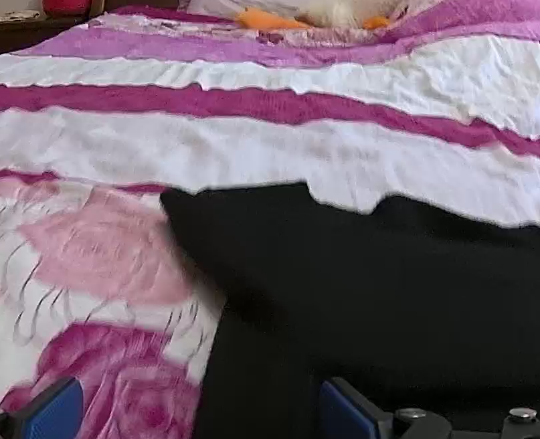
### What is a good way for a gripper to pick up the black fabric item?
Pinch a raised edge gently and lift slowly.

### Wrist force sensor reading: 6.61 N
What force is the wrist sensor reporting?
The wrist sensor is reporting 6.61 N.

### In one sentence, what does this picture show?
A gripper's view of a black cloth item lying on a bed with a striped, flowered bedspread.

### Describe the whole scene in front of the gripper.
A black fabric item lies on a bed covered with a white, pink and purple bedspread that has stripes and a floral pattern. At the far end of the bed there is something fluffy and pale with orange parts. Blue-padded gripper fingers are visible along the bottom edge.

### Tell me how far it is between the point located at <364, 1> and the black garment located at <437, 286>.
Straight line: 1.448 m.

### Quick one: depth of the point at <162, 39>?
I'd say 1.247 m.

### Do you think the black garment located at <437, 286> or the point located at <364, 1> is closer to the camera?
the black garment

